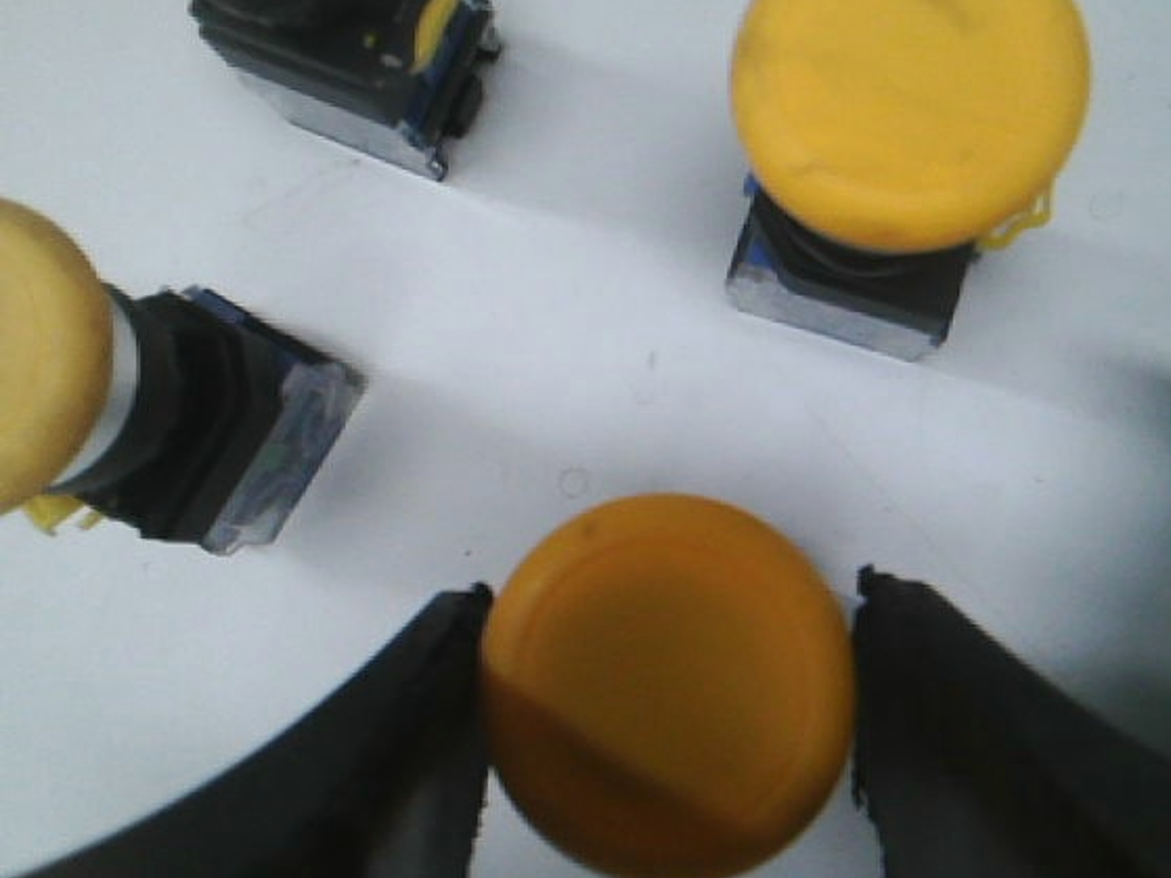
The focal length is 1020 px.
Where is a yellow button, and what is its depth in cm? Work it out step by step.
Position in the image: (667, 652)
Opposite edges: (484, 696), (850, 683)
Apparent size = sqrt((850 - 484)^2 + (696 - 683)^2) = 366 px
True size: about 3.8 cm
Distance = focal length * true size / apparent size = 1020 * 3.8 / 366 = 10.6 cm
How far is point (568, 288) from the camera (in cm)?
18.7
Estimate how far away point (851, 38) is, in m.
0.110
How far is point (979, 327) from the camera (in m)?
0.180
